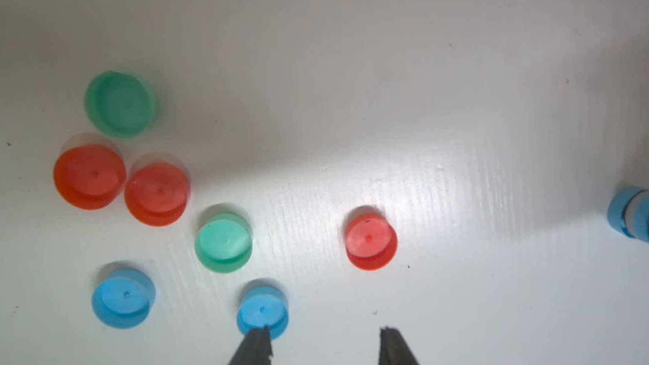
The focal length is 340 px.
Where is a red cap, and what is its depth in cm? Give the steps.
Location: (90, 168)
Edges: (82, 146), (98, 208)
Size in pixels = √((98 − 82)² + (208 − 146)²) = 64 px
Actual size ≈ 2.7 cm
Distance from the camera = focal length × actual size / size in pixels = 340 × 2.7 / 64 = 14.3 cm
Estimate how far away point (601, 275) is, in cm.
19.5
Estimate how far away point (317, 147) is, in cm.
15.9
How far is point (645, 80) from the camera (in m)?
0.169
